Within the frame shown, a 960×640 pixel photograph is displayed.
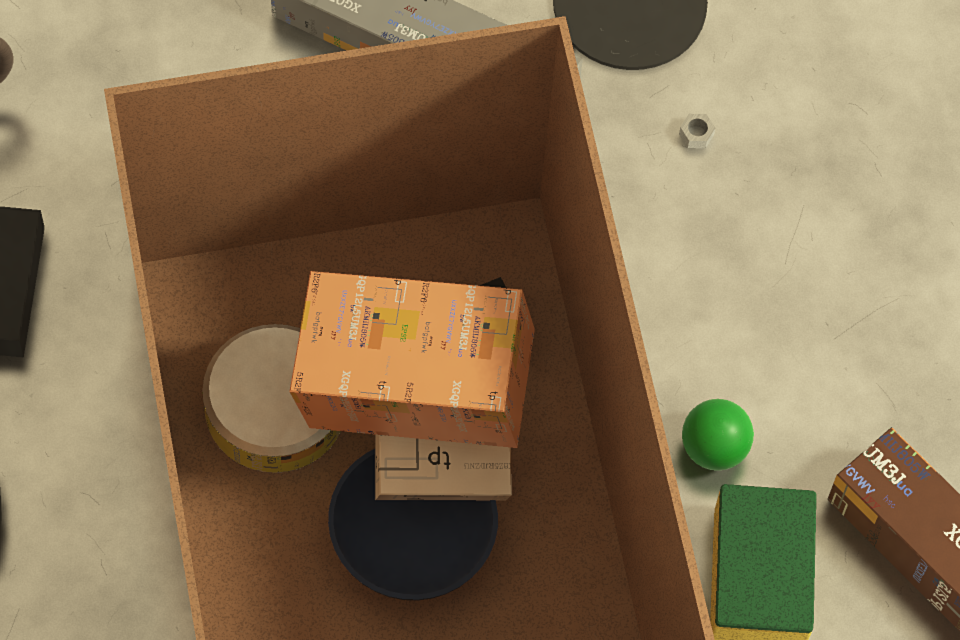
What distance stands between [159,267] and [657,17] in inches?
14.17

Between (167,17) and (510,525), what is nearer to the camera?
(510,525)

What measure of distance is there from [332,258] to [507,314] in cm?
21.2

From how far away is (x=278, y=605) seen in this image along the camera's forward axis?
1.795 meters

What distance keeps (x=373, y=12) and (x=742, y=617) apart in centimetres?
45.2

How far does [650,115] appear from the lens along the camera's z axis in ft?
6.365

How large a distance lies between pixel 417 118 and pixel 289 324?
6.64 inches

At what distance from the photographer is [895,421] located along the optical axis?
73.19 inches

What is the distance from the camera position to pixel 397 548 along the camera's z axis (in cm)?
180.8

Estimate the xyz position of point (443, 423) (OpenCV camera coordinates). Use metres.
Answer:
(-0.021, 0.058, 1.724)

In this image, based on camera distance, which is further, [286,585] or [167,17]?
[167,17]

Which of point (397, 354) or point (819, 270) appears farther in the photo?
point (819, 270)

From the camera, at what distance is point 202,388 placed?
1.850 metres

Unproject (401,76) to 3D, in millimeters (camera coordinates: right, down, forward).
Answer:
(-44, -138, 1732)

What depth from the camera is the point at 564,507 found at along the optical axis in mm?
1826

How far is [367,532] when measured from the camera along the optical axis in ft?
5.942

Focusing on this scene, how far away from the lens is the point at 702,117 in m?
1.929

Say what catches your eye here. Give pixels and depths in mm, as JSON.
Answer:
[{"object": "sponge", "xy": [763, 563], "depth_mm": 1778}, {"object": "can", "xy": [260, 402], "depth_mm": 1810}]
